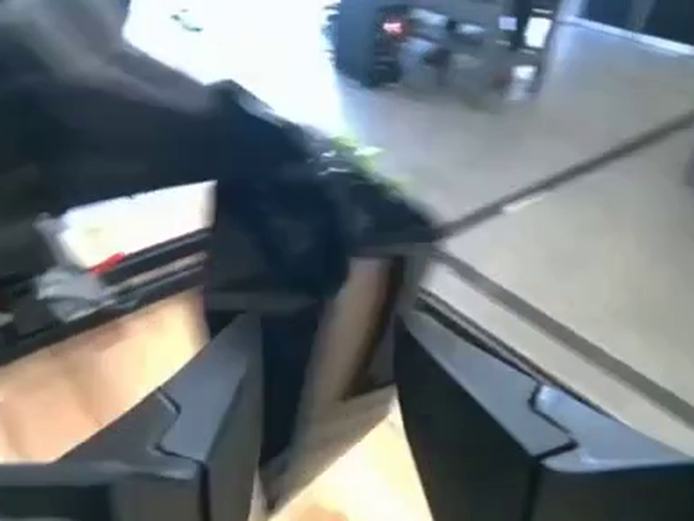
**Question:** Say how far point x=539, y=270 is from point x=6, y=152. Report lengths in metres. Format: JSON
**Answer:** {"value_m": 2.27}

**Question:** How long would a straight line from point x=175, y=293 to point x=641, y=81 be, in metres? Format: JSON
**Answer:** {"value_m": 4.28}

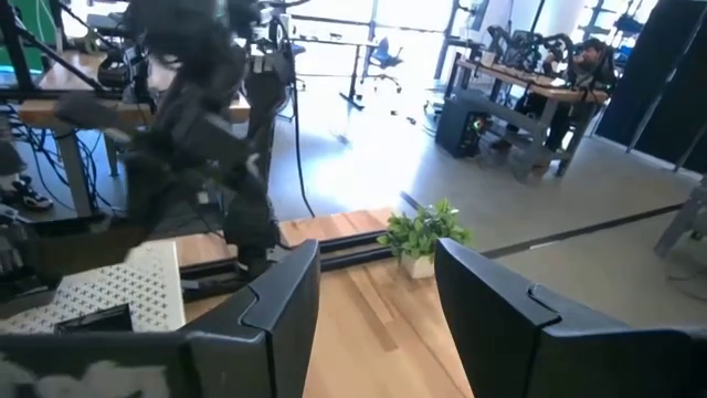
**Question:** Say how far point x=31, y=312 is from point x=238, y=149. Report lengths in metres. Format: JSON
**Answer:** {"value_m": 0.30}

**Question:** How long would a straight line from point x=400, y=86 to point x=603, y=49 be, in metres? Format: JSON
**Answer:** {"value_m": 2.60}

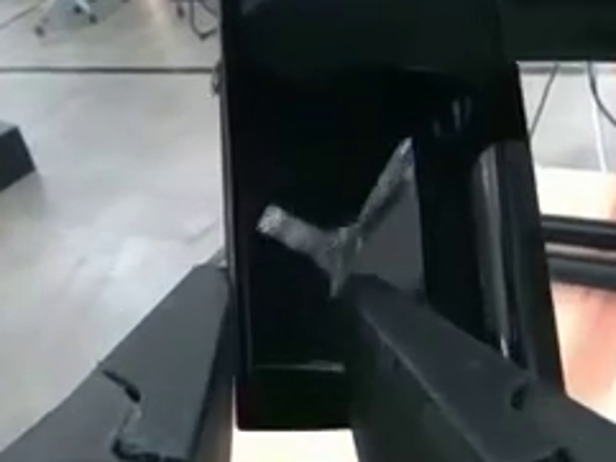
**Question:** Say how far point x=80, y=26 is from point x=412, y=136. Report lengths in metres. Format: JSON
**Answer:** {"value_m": 5.28}

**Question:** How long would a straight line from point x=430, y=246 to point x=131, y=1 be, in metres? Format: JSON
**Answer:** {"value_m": 5.43}

